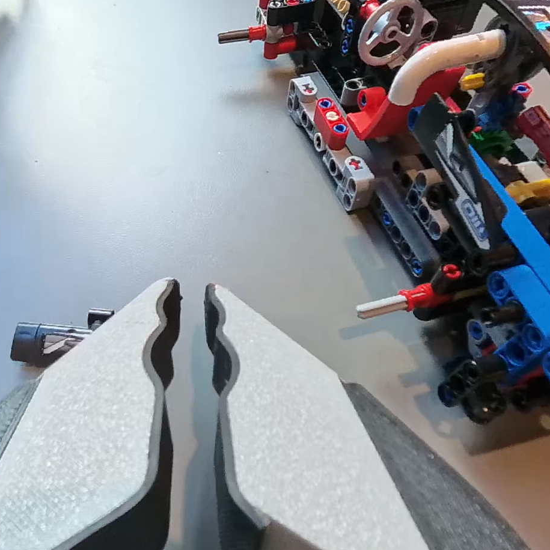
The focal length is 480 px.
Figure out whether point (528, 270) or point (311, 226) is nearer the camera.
point (528, 270)
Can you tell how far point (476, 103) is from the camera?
about 19.0 centimeters
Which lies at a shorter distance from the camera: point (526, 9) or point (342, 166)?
point (526, 9)
